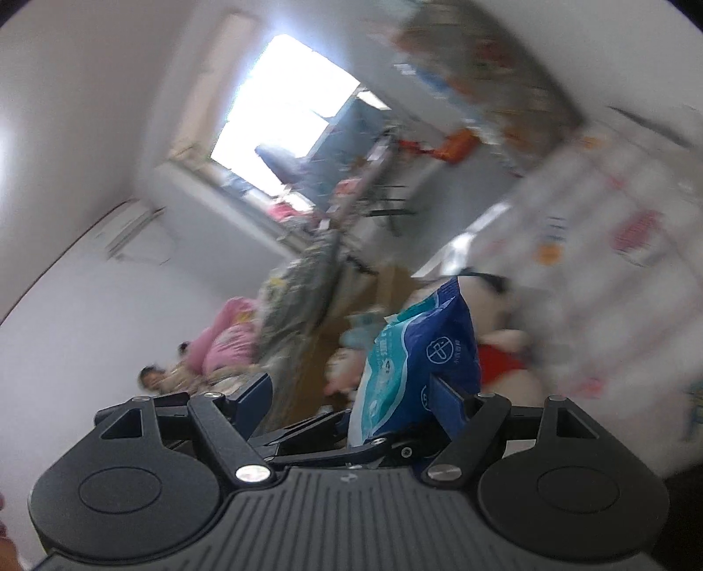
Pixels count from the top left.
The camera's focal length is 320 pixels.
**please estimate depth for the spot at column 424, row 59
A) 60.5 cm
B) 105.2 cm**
A)

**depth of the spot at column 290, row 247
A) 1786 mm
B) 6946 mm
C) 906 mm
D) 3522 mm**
D)

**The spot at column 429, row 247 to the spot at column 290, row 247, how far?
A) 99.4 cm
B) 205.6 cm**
B)

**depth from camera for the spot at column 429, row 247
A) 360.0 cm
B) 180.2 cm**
B)

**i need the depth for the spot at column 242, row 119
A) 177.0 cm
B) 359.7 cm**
B)

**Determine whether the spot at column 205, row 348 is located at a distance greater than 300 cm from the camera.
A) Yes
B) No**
B)

